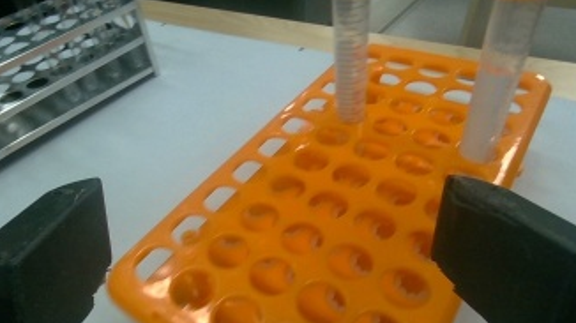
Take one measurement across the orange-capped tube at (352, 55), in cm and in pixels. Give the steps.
Physical span ≈ 1.5 cm
Opposite edges: (334, 55), (366, 55)
Apparent span = 366 - 334 = 32 px
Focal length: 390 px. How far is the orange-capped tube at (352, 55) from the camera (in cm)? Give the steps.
Distance = focal length × physical span / apparent span = 390 × 1.5 / 32 = 18.3 cm
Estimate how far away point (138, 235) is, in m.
0.242
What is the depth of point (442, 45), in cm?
40.2
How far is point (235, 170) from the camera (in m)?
0.204
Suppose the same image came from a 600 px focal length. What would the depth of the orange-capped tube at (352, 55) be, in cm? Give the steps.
Distance = focal length × physical span / apparent span = 600 × 1.5 / 32 = 28.1 cm
